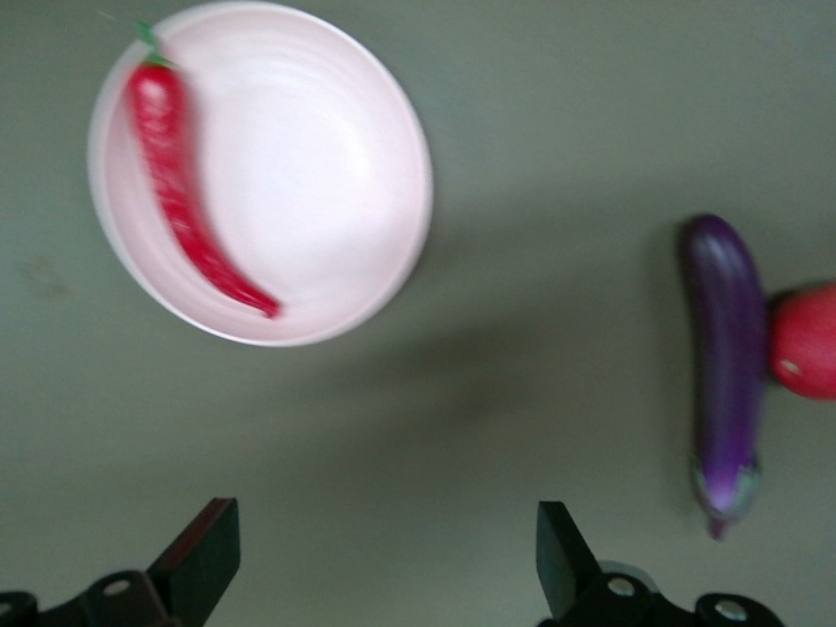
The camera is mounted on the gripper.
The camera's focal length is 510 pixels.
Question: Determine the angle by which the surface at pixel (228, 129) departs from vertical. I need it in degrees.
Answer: 89 degrees

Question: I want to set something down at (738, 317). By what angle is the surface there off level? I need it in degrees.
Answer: 18 degrees

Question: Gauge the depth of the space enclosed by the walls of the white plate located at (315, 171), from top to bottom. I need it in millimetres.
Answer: 21 millimetres

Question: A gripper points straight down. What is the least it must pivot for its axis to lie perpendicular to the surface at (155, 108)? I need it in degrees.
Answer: 13 degrees

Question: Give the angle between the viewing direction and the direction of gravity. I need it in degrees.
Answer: 14 degrees

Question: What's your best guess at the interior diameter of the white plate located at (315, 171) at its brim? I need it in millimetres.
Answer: 188 millimetres

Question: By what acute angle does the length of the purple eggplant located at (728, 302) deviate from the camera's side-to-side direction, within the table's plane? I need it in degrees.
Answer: 78 degrees

